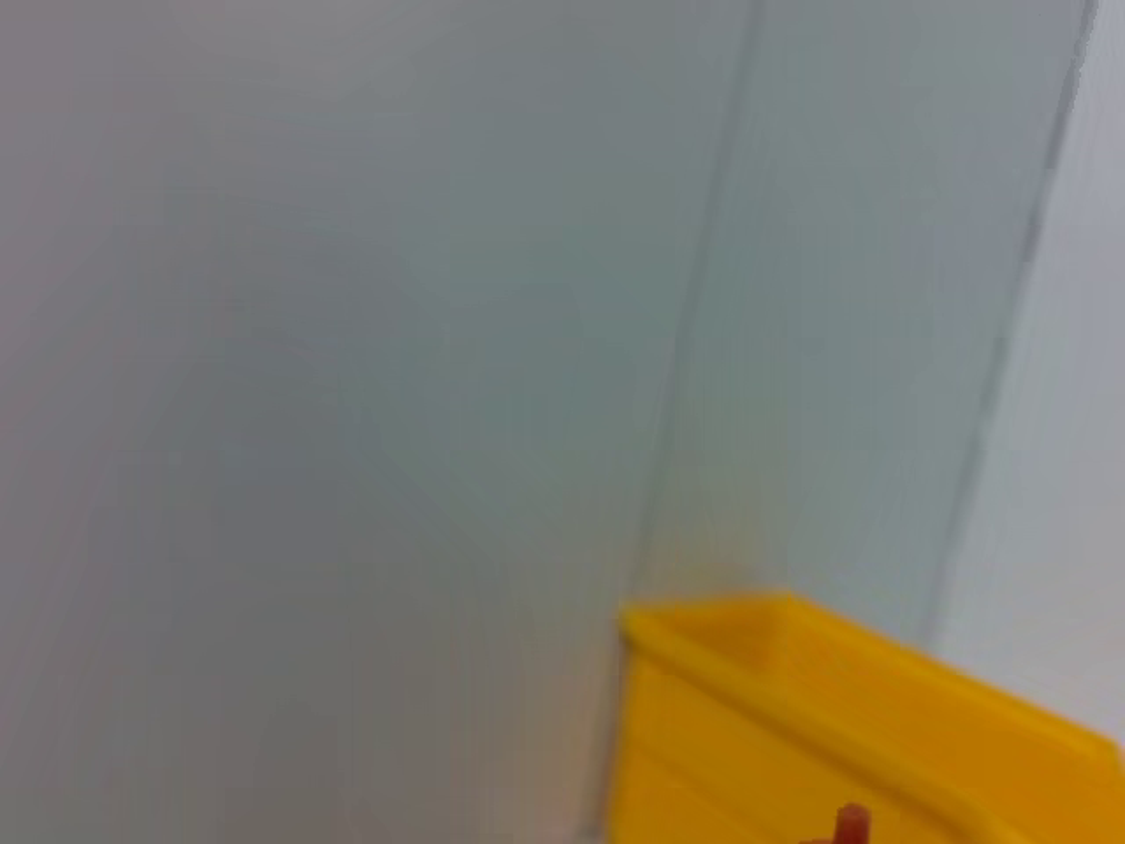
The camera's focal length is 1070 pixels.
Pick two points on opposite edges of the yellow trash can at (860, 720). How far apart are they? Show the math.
Actual span ≈ 20.5 cm
Opposite edges: (621, 720), (1064, 720)
Span in pixels = 1064 - 621 = 443 px
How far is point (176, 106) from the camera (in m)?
0.301
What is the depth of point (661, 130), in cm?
45.2
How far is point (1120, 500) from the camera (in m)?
0.744
